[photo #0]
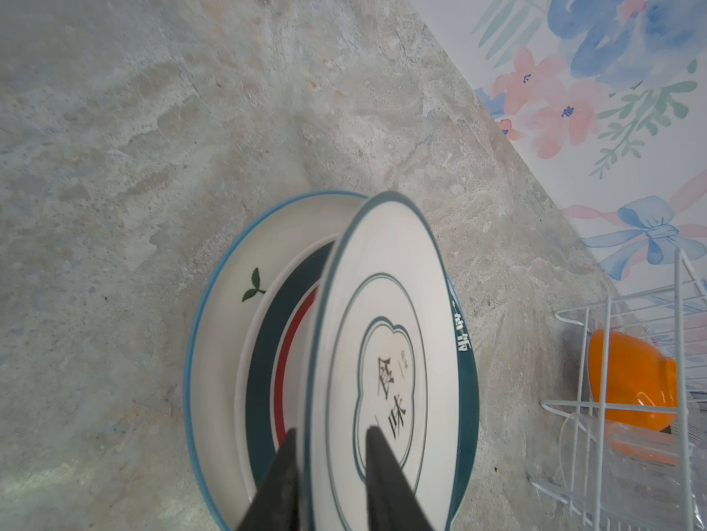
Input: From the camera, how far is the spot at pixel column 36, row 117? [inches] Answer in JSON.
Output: {"value_in": 5.5}
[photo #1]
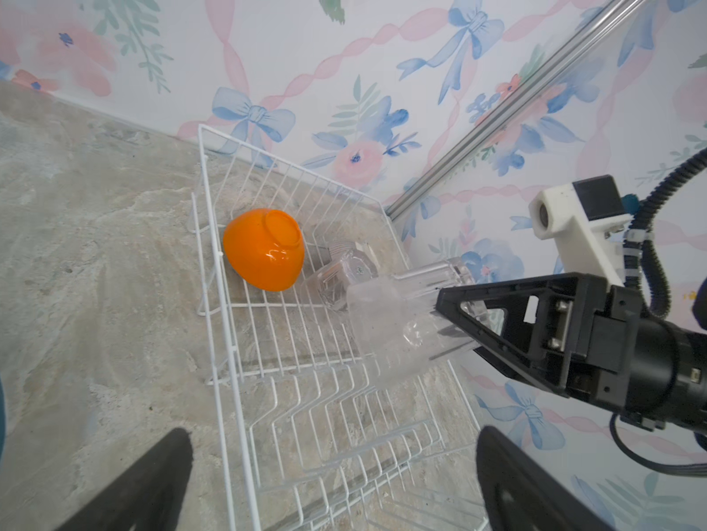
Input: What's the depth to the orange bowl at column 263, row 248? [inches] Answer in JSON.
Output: {"value_in": 14.0}
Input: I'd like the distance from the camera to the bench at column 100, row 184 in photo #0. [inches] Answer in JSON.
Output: {"value_in": 5.9}
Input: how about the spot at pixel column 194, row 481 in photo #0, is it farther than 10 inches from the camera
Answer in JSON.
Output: {"value": false}
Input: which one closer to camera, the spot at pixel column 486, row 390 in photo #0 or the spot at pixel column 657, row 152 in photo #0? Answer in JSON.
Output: {"value": "spot at pixel column 486, row 390 in photo #0"}
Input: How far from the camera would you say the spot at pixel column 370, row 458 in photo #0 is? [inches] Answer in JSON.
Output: {"value_in": 3.2}
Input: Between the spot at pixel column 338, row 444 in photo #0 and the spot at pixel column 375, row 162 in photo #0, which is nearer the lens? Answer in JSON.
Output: {"value": "spot at pixel column 338, row 444 in photo #0"}
